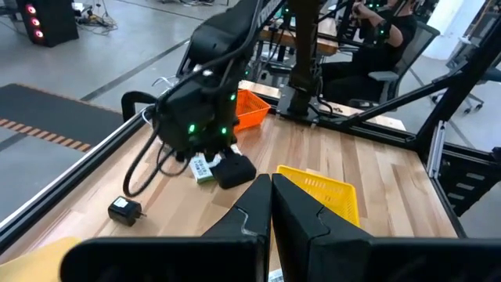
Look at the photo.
Query: fingertip offset to the white sticker @ <120, 203> in gripper frame?
A: 22.4 centimetres left; 17.6 centimetres down; 25.4 centimetres forward B: 22.4 centimetres right; 17.6 centimetres up; 25.4 centimetres forward C: 22.4 centimetres left; 17.6 centimetres up; 25.4 centimetres forward D: 22.4 centimetres right; 17.6 centimetres down; 25.4 centimetres forward
Result: A
Query: Up or down in my own frame, to aim at the small yellow bin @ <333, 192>?
A: up B: down
Result: B
Query: For the next grasp on the small yellow bin, shift left or shift right?
A: left B: right
Result: B
Query: how far ahead along the gripper direction is the small yellow bin
A: 21.2 centimetres B: 35.3 centimetres C: 12.7 centimetres D: 7.6 centimetres
Result: B
